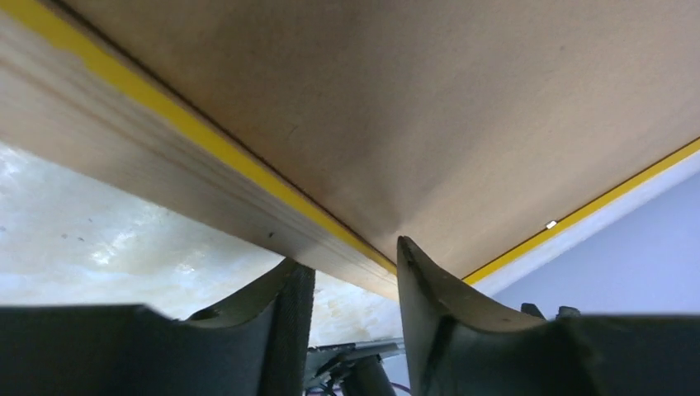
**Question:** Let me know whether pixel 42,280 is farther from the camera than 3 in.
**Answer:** yes

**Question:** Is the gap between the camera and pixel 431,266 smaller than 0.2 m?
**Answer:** yes

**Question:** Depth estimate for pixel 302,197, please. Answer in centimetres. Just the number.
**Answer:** 11.1

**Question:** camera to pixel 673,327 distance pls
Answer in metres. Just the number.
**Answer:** 0.033

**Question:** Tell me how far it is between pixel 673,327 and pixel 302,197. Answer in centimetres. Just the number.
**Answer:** 9.2

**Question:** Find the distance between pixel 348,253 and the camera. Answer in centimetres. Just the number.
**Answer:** 14.2

